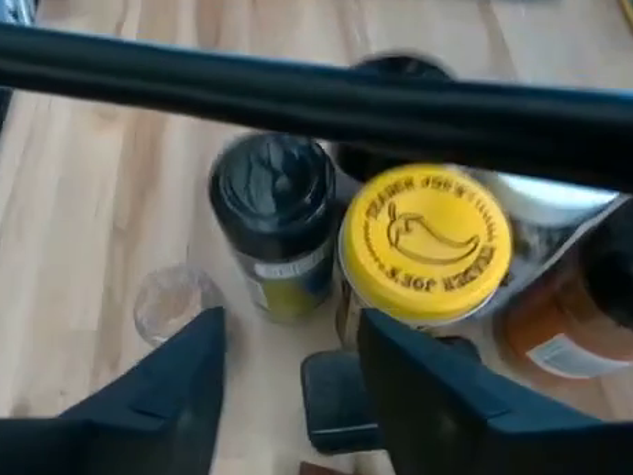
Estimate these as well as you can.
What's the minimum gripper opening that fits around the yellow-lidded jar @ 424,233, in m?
0.049
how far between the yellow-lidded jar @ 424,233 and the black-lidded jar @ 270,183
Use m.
0.052
